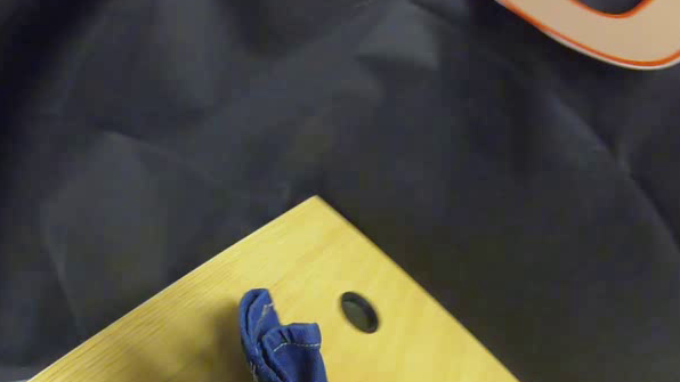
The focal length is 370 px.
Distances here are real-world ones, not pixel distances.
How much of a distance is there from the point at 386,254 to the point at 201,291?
0.890ft

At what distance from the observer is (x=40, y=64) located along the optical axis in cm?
32.5

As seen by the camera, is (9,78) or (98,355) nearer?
(98,355)

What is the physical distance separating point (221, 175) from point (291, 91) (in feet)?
0.530

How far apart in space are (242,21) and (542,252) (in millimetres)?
465

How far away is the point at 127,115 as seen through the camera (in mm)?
434

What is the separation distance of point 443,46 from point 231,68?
246 millimetres

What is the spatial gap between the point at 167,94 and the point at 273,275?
31.4cm

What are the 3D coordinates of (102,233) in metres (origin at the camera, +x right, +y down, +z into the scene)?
(-0.374, 0.057, 0.488)

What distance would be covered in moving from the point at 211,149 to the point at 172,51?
0.534 feet

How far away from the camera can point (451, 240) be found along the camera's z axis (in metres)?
0.423

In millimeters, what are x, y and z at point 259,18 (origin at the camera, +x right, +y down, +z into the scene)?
(-83, -241, 388)

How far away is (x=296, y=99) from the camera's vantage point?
1.377 feet

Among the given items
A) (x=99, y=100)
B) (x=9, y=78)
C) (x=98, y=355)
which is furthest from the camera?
(x=99, y=100)

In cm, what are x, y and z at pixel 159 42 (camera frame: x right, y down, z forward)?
(-21.2, -23.2, 39.4)

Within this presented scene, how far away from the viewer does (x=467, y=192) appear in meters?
0.400

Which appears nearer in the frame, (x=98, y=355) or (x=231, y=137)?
(x=98, y=355)

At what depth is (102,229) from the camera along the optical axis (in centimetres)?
48.7

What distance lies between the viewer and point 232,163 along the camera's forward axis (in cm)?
47.0

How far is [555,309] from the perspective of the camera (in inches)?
15.51

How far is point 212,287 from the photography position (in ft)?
0.815

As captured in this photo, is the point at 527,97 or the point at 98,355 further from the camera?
the point at 527,97

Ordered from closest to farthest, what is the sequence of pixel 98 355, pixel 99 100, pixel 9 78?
pixel 98 355
pixel 9 78
pixel 99 100
